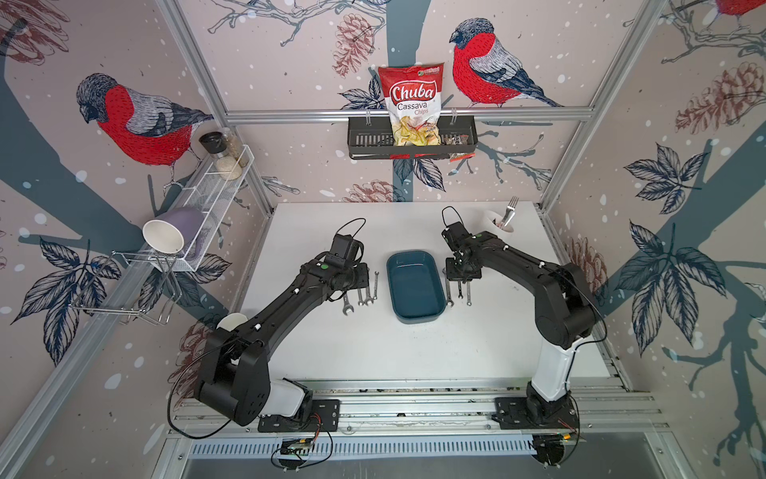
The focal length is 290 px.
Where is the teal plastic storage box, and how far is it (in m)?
(415, 280), 1.003 m
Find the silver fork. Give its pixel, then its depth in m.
(511, 208), 1.052 m
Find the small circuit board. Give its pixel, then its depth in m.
(302, 446), 0.708 m
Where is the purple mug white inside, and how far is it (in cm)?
(186, 228), 61.7 cm
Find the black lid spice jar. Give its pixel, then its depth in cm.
(229, 169), 84.5 cm
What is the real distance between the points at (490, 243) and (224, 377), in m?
0.572
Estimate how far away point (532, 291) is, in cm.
52.9
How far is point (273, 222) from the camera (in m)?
1.229
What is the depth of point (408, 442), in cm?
71.5
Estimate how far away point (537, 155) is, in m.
1.117
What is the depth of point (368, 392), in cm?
81.3
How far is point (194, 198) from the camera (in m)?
0.780
